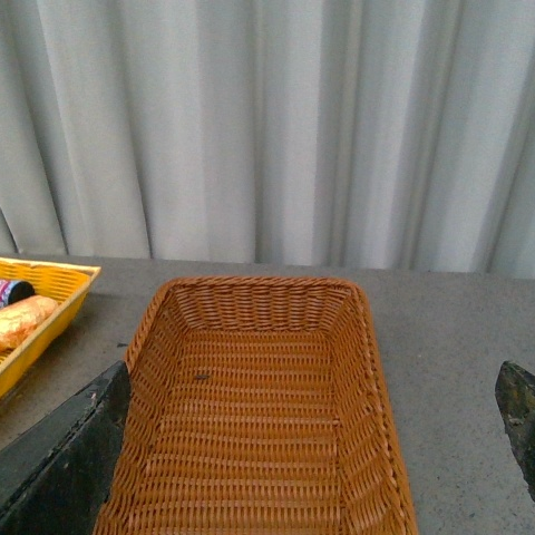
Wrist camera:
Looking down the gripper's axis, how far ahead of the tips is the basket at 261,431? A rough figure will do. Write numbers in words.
twenty centimetres

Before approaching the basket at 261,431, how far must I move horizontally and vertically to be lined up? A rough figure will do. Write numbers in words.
two centimetres left; twenty-six centimetres down

